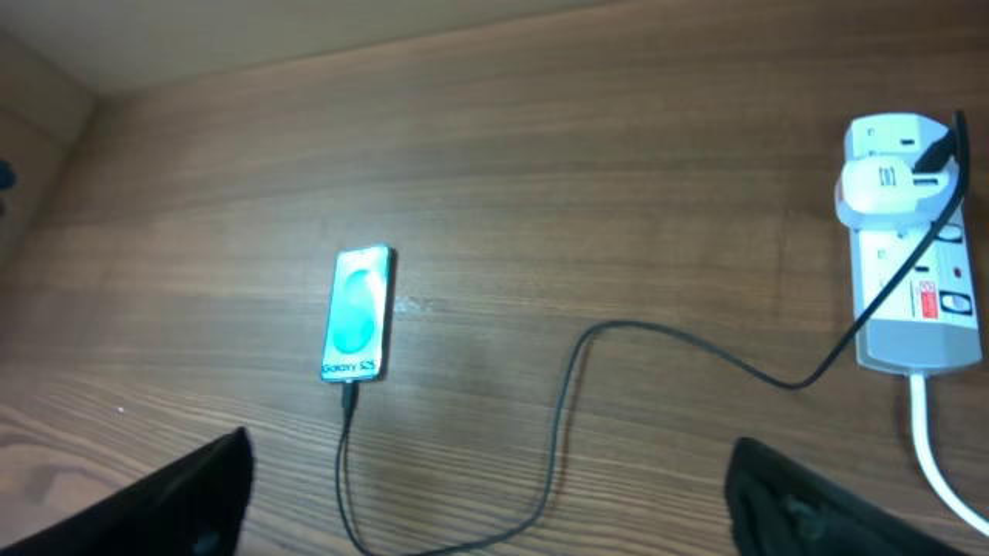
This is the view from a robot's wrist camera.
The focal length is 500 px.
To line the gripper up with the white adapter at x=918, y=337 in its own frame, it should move 28.9 cm right and 10.6 cm down.
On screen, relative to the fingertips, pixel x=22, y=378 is higher.
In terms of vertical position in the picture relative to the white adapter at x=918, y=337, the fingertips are further down.
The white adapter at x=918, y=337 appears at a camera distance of 33.6 cm.
